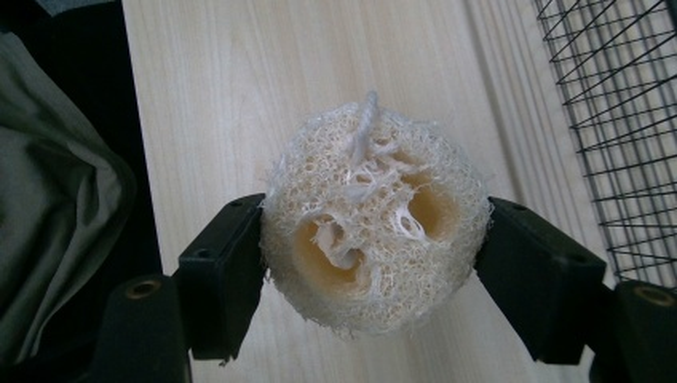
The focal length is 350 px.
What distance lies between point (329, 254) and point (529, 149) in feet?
0.520

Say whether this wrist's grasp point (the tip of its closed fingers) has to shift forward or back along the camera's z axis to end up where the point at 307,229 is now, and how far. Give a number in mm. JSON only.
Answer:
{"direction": "back", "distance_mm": 33}

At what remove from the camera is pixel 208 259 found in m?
0.066

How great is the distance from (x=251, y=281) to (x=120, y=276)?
0.300 meters

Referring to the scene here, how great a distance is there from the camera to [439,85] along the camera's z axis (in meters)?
0.199

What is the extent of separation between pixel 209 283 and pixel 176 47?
0.200 metres

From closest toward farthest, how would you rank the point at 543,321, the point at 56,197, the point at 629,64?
1. the point at 543,321
2. the point at 629,64
3. the point at 56,197

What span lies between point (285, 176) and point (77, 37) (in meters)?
0.377

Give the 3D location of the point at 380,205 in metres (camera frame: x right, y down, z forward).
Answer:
(0.009, 0.003, 0.076)

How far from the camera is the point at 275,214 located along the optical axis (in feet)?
0.258

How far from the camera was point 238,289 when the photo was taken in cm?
7.5

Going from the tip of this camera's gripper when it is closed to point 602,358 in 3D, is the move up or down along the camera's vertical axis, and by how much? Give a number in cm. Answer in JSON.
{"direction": "down", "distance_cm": 2.3}

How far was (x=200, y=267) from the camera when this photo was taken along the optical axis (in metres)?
0.066

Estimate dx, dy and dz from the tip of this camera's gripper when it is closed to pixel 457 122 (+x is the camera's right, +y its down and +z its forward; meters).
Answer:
(0.059, -0.046, 0.083)

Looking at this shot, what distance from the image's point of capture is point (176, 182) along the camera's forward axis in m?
0.207

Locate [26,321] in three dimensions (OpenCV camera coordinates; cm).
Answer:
(-25.7, 10.8, 28.5)

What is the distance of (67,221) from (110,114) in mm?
106

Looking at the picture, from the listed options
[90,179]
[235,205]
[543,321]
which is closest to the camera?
[543,321]

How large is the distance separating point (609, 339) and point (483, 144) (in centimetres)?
14.6

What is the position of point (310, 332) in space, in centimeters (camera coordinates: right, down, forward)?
(-1.5, 7.9, 19.3)

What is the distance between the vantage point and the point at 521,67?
0.640ft

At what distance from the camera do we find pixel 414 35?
0.203 metres

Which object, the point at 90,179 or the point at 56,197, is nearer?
the point at 56,197

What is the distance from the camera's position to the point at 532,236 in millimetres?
74

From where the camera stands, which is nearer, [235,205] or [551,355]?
[551,355]

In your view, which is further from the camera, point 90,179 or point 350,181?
point 90,179

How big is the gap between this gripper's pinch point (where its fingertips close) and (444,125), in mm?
108
